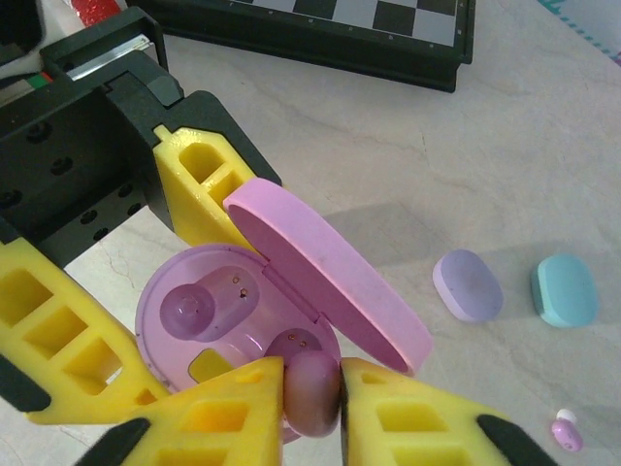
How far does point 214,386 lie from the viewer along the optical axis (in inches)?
2.95

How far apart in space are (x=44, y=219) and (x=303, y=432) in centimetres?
10.4

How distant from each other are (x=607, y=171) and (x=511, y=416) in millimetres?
262

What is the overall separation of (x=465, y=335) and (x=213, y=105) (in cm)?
27.8

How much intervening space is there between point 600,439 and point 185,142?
362 millimetres

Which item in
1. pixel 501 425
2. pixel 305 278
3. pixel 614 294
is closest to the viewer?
pixel 501 425

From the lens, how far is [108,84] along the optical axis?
0.108 meters

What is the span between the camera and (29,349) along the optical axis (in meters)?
0.084

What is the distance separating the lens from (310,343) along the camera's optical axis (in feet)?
0.339

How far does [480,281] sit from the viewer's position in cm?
29.8

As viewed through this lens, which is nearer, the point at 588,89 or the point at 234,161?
the point at 234,161

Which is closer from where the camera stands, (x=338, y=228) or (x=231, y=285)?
(x=231, y=285)

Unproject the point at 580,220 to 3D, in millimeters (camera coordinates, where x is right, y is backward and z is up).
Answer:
(257, -353, 13)

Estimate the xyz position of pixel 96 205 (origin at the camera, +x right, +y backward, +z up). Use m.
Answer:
(-0.072, -0.131, 0.010)

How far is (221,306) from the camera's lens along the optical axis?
100 mm

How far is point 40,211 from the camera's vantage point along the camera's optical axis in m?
0.119

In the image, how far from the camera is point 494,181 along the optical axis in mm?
363

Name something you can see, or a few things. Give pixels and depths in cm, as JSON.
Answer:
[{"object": "closed teal case", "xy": [564, 290], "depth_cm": 30.2}, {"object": "table", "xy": [407, 165], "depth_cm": 36.3}, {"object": "tiny loose purple bud", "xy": [566, 431], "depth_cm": 27.5}, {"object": "closed purple case", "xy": [467, 283], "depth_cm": 29.7}, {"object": "earbud", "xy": [313, 386], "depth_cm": 8.5}]
